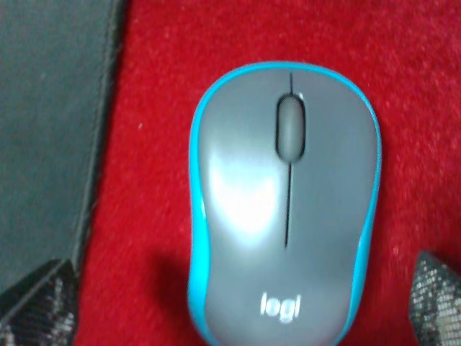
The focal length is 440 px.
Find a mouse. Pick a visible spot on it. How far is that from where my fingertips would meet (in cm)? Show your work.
Where the fingertips would meet: pixel (241, 282), depth ≈ 12.0 cm
Mouse: pixel (285, 138), depth ≈ 11.9 cm
Ahead = object depth - fingertip depth = 11.9 - 12.0 = -0.1 cm
Right of the fingertips ≈ 1.2 cm
Down from the fingertips ≈ -3.9 cm
Straight-line distance = √(ahead² + right² + down²) = √((-0.1)² + 1.2² + (-3.9)²) = 4.1 cm
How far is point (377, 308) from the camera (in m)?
0.156
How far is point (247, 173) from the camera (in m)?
0.120
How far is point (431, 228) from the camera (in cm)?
15.2
